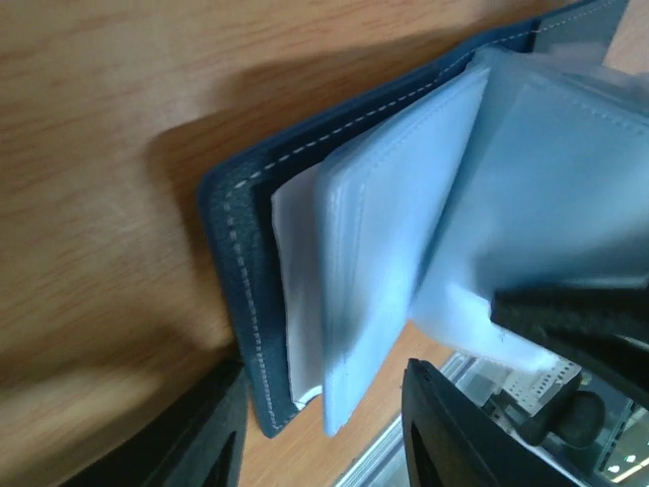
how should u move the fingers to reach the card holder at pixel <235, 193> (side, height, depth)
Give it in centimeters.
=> The move is 1.4cm left, 5.2cm up and 1.3cm back.
